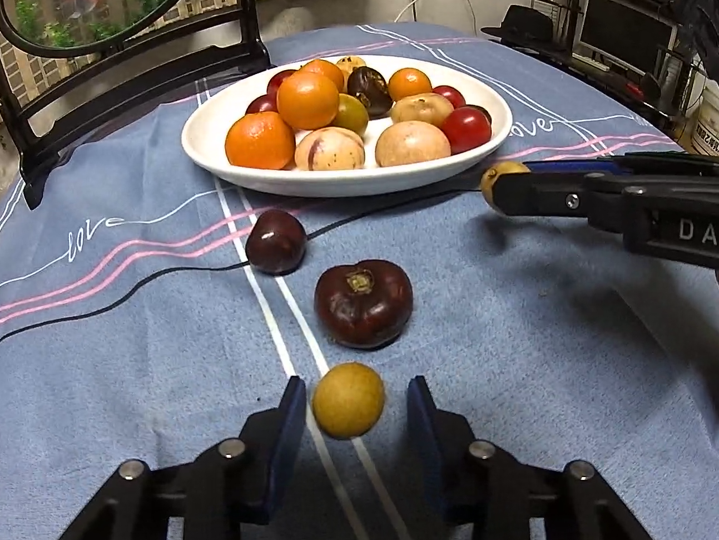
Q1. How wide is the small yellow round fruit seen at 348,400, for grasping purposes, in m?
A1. 0.025 metres

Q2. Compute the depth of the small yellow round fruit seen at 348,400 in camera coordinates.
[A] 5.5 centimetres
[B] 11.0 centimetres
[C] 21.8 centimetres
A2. B

